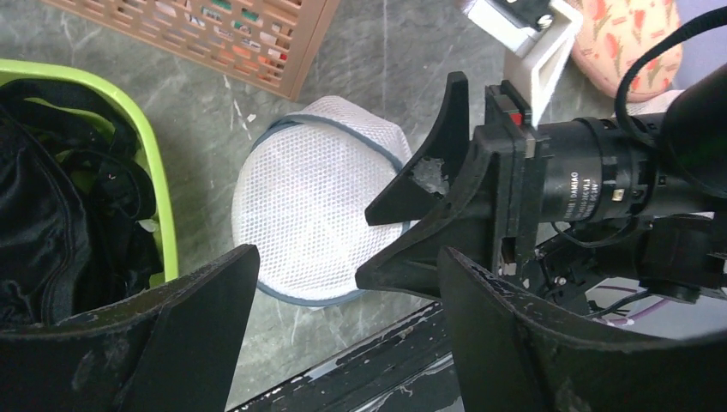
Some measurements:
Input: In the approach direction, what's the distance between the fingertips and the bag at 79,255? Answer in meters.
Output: ~0.055 m
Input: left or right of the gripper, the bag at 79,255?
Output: left
